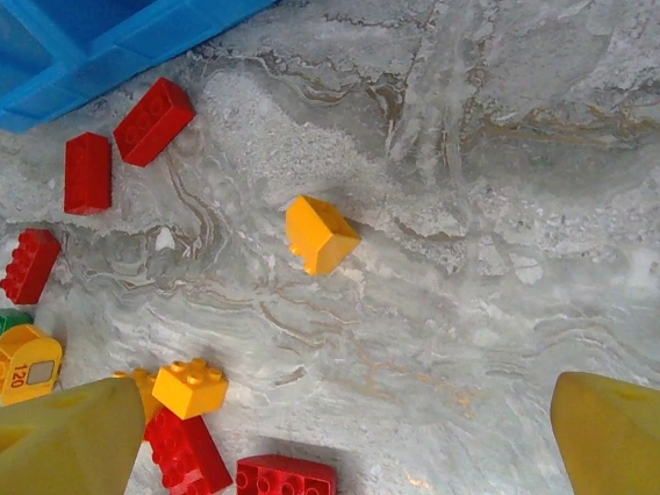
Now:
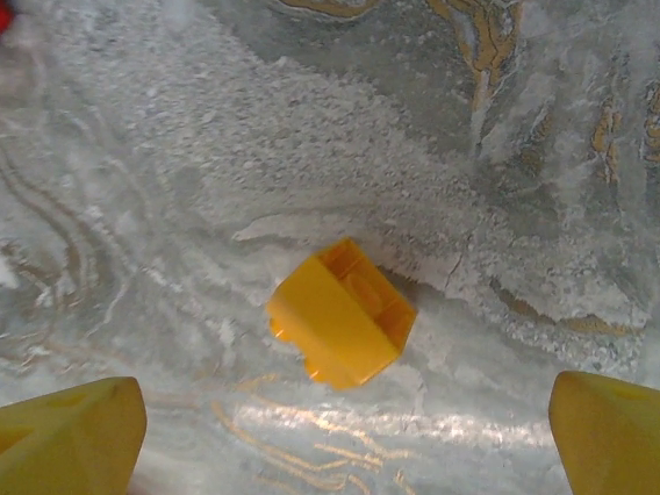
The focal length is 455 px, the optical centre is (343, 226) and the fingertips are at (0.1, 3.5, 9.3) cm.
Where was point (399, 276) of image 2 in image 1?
[353, 221]
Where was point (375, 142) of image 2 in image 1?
[344, 156]
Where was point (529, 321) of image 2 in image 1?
[413, 238]
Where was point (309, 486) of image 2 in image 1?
[306, 348]
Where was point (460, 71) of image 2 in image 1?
[381, 121]
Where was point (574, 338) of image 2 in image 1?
[434, 245]
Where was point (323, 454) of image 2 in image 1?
[314, 328]
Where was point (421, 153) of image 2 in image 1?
[364, 160]
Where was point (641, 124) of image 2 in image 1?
[457, 136]
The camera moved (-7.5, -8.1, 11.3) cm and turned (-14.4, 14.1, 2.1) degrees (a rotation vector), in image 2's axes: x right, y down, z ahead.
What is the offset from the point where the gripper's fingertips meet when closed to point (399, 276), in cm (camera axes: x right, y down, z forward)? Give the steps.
In image 1: (353, 221)
Lens distortion: small
With the camera's turn undone = (353, 221) rotated by (14.4, -14.1, -2.1) degrees = (235, 103)
Parallax in y = 103 - 276 = -173 px
Pixels from centre = 103 - 226 = -123 px
Depth = (focal length × move down - pixels from centre × move ahead) / parallax = (455 × (-8.1) - (-123) × 11.3) / (-173) = (-3685.5 - (-1389.9)) / (-173) = -2295.6 / (-173) = 13.3 cm
Right of the camera = (x - centre x) × depth / focal length = (399 - 343) × 13.3 / 455 = 1.6 cm
Down from the camera = (y - centre y) × depth / focal length = (276 - 226) × 13.3 / 455 = 1.5 cm
Offset = (right, down, depth) - fingertips = (1.6, 1.5, 13.3) - (0.1, 3.5, 9.3) = (1.5, -2.0, 4.0) cm
Would closing now pinch that exact spot? no
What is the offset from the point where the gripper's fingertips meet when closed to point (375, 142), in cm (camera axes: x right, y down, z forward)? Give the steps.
In image 1: (344, 156)
Lens distortion: small
With the camera's turn undone = (344, 156) rotated by (14.4, -14.1, -2.1) degrees = (220, 29)
Parallax in x = 220 - 375 = -155 px
Pixels from centre = 220 - 343 = -123 px
Depth = (focal length × move right - pixels from centre × move ahead) / parallax = (455 × (-7.5) - (-123) × 11.3) / (-155) = (-3412.5 - (-1389.9)) / (-155) = -2022.6 / (-155) = 13.0 cm
Right of the camera = (x - centre x) × depth / focal length = (375 - 343) × 13.0 / 455 = 0.9 cm
Down from the camera = (y - centre y) × depth / focal length = (142 - 226) × 13.0 / 455 = -2.4 cm
Offset = (right, down, depth) - fingertips = (0.9, -2.4, 13.0) - (0.1, 3.5, 9.3) = (0.8, -5.9, 3.7) cm
Would closing now pinch that exact spot? no
